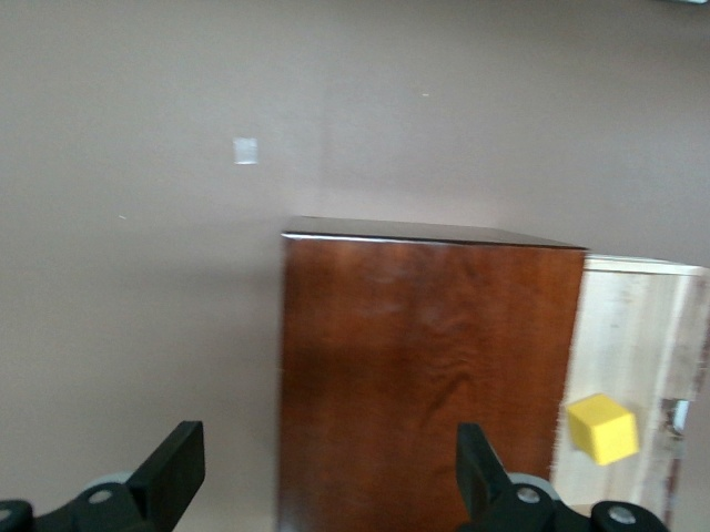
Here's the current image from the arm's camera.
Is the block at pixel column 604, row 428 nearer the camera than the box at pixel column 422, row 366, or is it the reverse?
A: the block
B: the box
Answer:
B: the box
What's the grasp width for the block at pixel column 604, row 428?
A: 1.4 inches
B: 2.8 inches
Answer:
B: 2.8 inches
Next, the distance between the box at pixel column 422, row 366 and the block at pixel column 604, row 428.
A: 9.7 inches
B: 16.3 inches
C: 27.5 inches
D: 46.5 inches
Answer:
A: 9.7 inches
